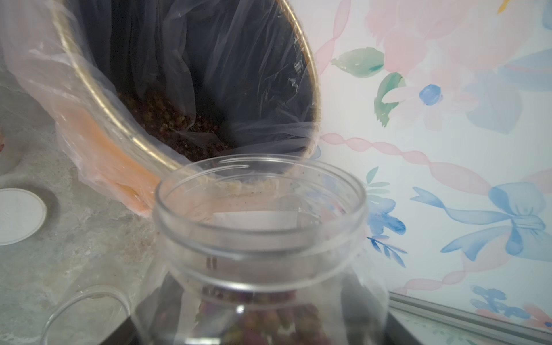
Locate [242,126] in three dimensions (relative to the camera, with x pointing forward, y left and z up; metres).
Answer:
(0.323, 0.037, 0.071)

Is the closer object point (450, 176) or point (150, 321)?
point (150, 321)

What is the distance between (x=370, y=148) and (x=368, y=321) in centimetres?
37.5

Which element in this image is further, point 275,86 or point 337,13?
point 337,13

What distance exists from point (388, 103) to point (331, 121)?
4.17 inches

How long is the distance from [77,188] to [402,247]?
627 millimetres

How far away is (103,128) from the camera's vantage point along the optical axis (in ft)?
0.323

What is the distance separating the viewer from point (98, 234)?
11.15 inches

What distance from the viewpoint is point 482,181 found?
30.5cm

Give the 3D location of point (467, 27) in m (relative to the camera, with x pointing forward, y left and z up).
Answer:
(0.246, -0.259, 0.172)

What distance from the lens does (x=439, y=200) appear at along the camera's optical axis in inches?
13.97

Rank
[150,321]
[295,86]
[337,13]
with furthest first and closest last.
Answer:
[337,13], [295,86], [150,321]

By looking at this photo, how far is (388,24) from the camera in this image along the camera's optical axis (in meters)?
0.288

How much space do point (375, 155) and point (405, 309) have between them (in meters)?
0.421

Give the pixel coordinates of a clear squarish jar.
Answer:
[259,233]

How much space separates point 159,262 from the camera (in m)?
0.109

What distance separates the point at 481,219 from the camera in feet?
1.080

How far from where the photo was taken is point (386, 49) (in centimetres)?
30.2
